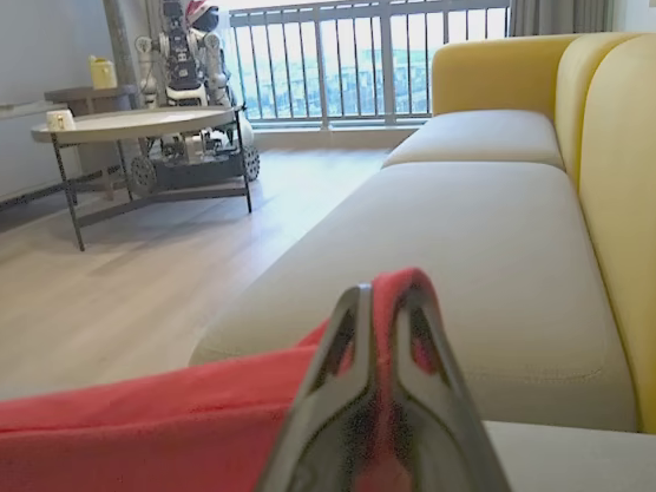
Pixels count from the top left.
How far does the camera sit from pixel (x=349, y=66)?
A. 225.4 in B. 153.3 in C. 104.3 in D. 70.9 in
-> B
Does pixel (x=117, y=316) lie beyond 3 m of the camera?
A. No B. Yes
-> A
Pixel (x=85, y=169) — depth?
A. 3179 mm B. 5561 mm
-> A
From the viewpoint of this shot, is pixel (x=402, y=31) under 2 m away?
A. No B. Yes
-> A
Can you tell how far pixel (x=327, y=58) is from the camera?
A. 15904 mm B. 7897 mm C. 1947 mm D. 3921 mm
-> D
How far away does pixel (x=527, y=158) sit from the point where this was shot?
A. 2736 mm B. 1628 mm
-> B
